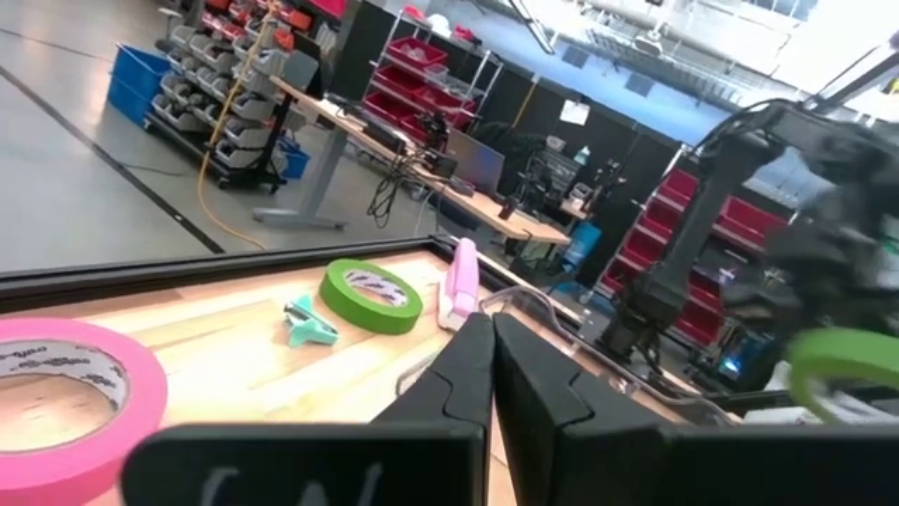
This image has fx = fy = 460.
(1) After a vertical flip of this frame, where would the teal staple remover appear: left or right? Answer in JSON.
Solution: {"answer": "left"}
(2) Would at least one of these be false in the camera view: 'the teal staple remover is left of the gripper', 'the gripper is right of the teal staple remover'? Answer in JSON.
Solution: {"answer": "no"}
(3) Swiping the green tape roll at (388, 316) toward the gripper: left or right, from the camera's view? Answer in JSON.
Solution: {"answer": "right"}
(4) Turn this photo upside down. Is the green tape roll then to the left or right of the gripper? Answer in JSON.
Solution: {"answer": "right"}
